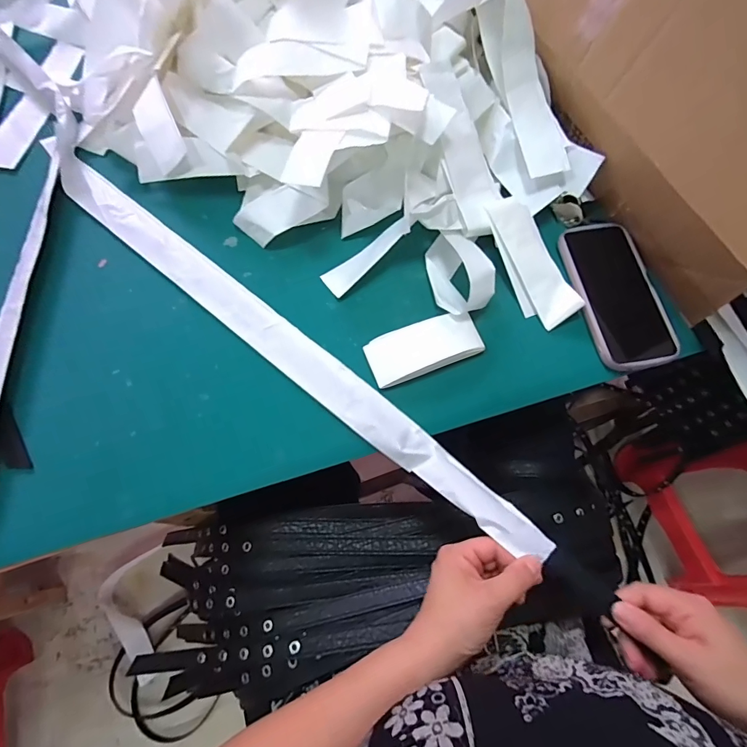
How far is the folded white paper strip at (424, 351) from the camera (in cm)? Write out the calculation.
Endpoints: (369, 367), (476, 327)
True size ~ 11.5 cm
Size in pixels = sqrt((476 - 369)**2 + (367 - 327)**2) = 114 px
Focal length ~ 420 px
Depth = focal length * true size / size in pixels = 420 * 11.5 / 114 = 42.4 cm
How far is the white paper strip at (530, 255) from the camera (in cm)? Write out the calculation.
Endpoints: (489, 204), (561, 323)
True size ~ 15.2 cm
Size in pixels = sqrt((561 - 489)**2 + (323 - 204)**2) = 139 px
Depth = focal length * true size / size in pixels = 420 * 15.2 / 139 = 45.9 cm
